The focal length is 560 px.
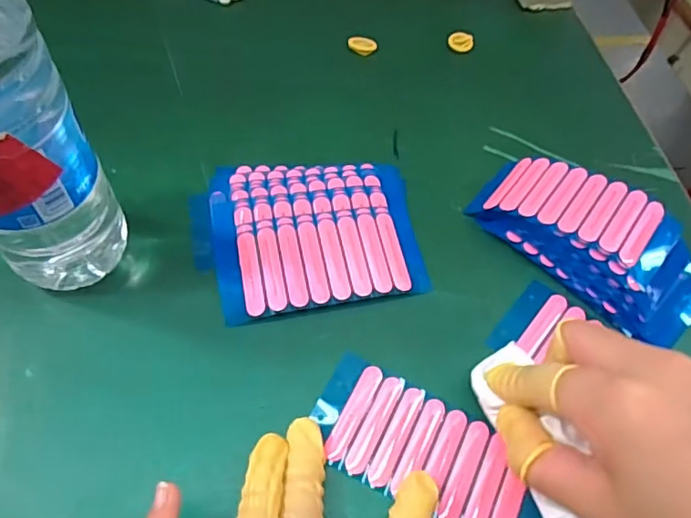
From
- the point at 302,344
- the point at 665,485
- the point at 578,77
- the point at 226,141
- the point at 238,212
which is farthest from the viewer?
the point at 578,77

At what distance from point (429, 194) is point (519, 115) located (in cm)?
10.3

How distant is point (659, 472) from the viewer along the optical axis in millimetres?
185

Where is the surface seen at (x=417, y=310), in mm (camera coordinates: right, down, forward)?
(40, 29, 311)

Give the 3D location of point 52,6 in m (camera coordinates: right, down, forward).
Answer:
(-0.221, -0.190, 0.420)

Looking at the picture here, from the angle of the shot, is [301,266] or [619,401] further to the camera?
[301,266]

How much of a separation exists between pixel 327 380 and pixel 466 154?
0.18 meters

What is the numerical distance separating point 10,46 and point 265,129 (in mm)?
189

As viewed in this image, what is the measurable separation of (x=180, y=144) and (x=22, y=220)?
0.14 m

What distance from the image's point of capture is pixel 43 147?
227 millimetres

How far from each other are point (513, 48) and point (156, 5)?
0.28 meters

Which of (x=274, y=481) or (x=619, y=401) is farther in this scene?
(x=274, y=481)

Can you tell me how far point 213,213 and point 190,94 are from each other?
111 mm

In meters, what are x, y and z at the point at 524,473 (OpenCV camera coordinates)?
(0.073, 0.088, 0.228)

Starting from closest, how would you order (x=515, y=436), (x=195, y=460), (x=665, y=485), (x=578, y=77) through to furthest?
(x=665, y=485) < (x=515, y=436) < (x=195, y=460) < (x=578, y=77)

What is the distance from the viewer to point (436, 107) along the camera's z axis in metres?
0.40

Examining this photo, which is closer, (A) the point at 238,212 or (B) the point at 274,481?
(B) the point at 274,481

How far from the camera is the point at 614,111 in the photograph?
0.40 metres

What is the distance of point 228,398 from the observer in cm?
28.2

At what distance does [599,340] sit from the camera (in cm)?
22.6

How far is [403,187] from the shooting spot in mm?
356

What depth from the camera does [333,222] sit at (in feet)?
1.08

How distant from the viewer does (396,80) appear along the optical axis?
41.2 cm
